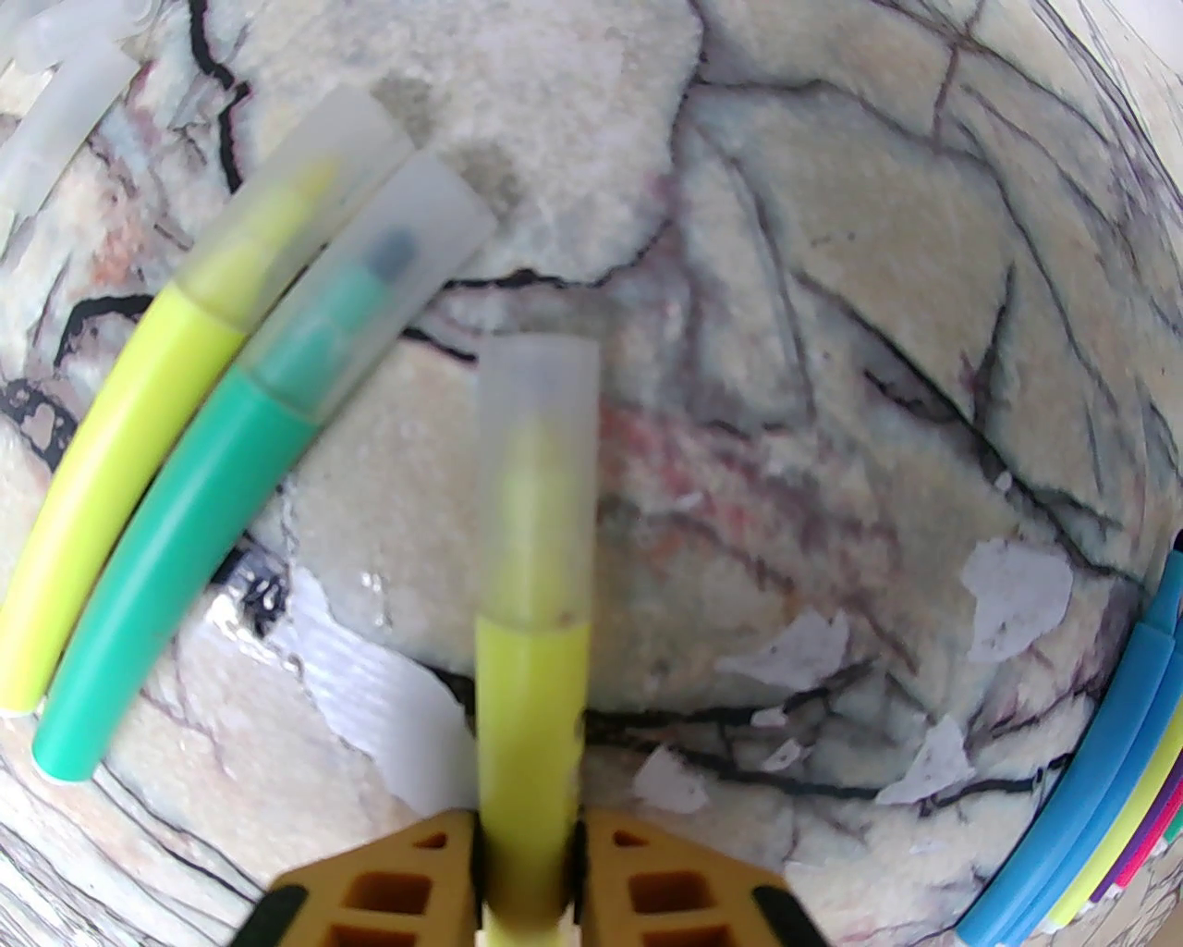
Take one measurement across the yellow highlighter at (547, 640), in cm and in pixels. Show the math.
Actual span: about 1.4 cm
Opposite edges: (476, 640), (588, 641)
Apparent span = sqrt((588 - 476)^2 + (641 - 640)^2) = 112 px
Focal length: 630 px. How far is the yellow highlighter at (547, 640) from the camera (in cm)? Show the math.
Distance from the camera = focal length * actual span / apparent span = 630 * 1.4 / 112 = 7.9 cm
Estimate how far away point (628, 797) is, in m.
0.09
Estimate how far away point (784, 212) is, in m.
0.08
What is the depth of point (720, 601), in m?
0.09
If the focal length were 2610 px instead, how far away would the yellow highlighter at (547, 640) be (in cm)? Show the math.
Distance from the camera = focal length * actual span / apparent span = 2610 * 1.4 / 112 = 32.6 cm
